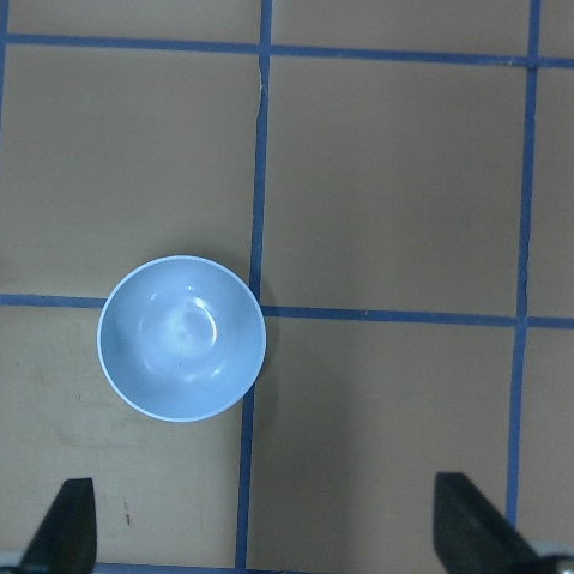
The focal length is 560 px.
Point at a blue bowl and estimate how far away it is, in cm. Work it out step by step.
Pixel: (181, 328)
Edges: (97, 338), (265, 338)
Apparent size = 265 - 97 = 168 px
Real size ≈ 13.8 cm
Depth = focal length * real size / apparent size = 560 * 13.8 / 168 = 46.0 cm
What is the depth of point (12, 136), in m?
0.489
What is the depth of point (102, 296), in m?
0.499
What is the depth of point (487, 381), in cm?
49.7
